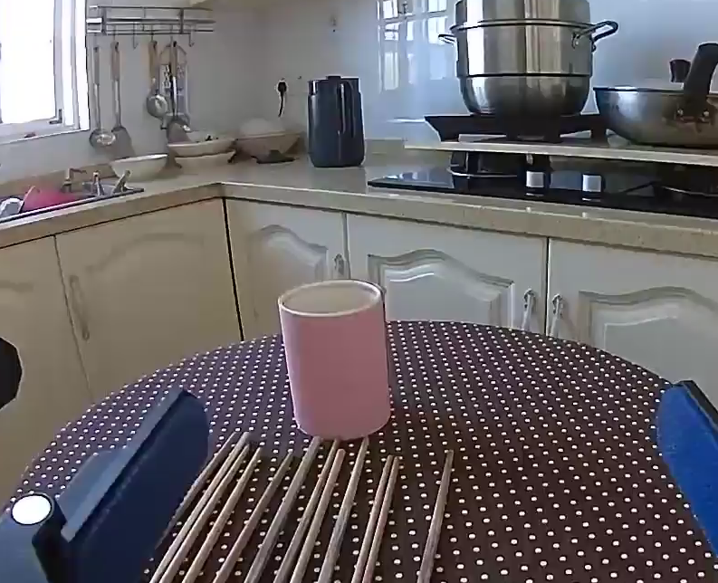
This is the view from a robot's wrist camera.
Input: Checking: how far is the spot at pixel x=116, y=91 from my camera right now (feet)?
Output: That's 5.2 feet.
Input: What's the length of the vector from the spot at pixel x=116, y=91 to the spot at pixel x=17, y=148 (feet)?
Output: Roughly 1.2 feet in a straight line.
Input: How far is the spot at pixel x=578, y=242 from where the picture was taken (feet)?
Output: Depth: 2.4 feet.
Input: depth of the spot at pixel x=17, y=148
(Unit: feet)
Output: Close to 4.6 feet.
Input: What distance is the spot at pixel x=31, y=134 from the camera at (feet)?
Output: The depth is 4.7 feet.
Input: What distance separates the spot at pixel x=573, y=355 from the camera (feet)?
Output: The depth is 1.8 feet.
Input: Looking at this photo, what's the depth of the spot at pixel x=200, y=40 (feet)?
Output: 5.7 feet, roughly.
